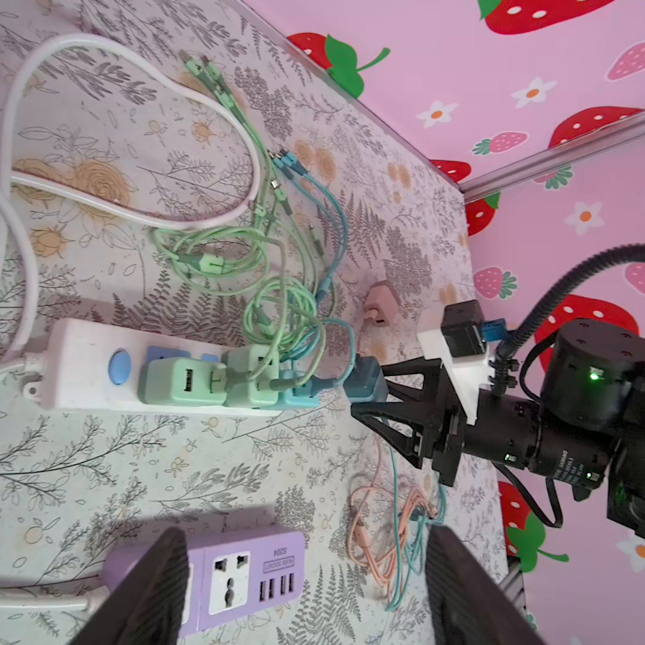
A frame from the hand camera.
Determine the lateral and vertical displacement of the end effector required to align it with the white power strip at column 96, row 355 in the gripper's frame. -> left: 0.132 m, down: 0.045 m
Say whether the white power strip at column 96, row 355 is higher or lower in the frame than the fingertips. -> higher
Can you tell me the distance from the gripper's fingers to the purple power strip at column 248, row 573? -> 0.243 m
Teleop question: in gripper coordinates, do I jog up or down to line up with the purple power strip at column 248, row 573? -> down
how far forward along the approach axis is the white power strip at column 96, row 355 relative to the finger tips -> 0.147 m
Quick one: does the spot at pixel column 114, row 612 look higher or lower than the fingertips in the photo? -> lower
